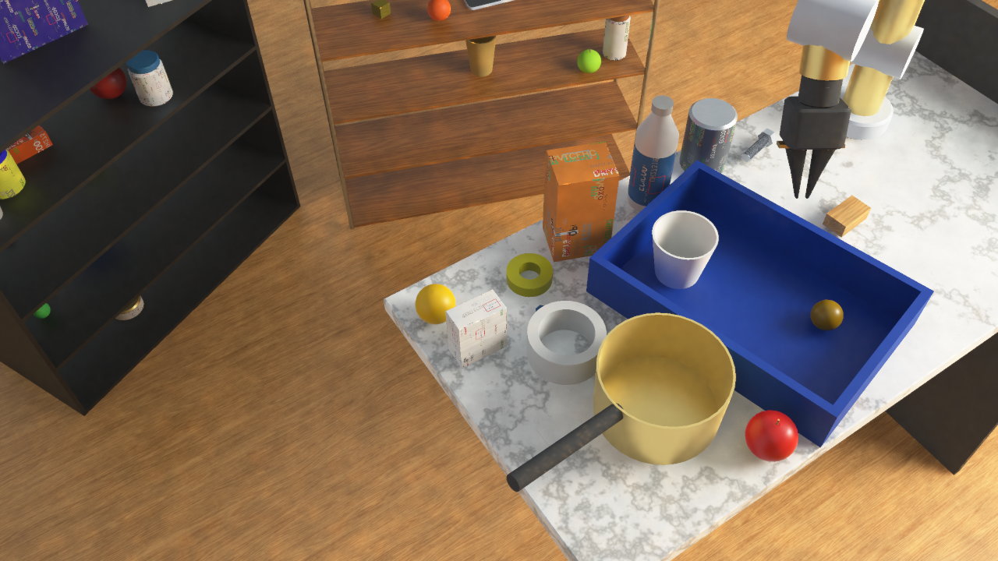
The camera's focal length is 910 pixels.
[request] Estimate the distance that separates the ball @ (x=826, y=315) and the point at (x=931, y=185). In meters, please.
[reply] 0.38
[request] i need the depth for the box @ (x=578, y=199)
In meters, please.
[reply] 1.25
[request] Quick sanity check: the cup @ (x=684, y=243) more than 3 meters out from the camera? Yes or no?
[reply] No
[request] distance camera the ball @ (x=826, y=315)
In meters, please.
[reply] 1.23
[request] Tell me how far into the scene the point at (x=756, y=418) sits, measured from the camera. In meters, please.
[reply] 1.12
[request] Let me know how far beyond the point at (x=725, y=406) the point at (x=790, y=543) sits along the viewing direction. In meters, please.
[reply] 0.89
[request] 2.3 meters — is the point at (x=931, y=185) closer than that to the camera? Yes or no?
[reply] Yes
